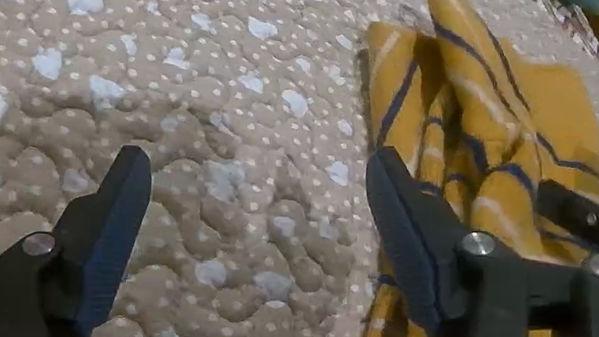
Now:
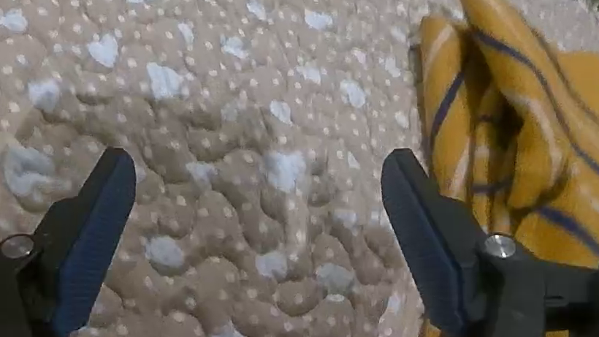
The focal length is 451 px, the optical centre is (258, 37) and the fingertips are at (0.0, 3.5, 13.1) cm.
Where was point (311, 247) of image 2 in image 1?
[249, 256]
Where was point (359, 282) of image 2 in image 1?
[298, 289]
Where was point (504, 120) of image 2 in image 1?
[452, 122]
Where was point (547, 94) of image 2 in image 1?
[502, 96]
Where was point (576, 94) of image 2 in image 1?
[532, 95]
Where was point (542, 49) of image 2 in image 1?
[497, 51]
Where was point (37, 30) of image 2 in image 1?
out of view
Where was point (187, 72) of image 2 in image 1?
[128, 84]
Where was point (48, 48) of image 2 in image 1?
out of view
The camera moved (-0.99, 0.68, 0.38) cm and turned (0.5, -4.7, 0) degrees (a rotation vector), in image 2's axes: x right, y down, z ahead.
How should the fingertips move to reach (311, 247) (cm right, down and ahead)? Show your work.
In image 1: (249, 256)
Lens distortion: too large to triangulate
Estimated depth ≈ 15.4 cm
Right of the camera ≈ 1.9 cm
Down from the camera ≈ 7.8 cm
Offset = (right, down, depth) - fingertips = (1.9, 7.8, 15.4) - (0.0, 3.5, 13.1) = (1.9, 4.3, 2.3) cm
Would the fingertips close on that exact spot? no
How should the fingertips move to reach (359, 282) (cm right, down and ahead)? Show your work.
In image 1: (298, 289)
Lens distortion: too large to triangulate
Estimated depth ≈ 15.2 cm
Right of the camera ≈ 3.9 cm
Down from the camera ≈ 9.4 cm
Offset = (right, down, depth) - fingertips = (3.9, 9.4, 15.2) - (0.0, 3.5, 13.1) = (3.9, 5.9, 2.1) cm
Would the fingertips close on that exact spot? no
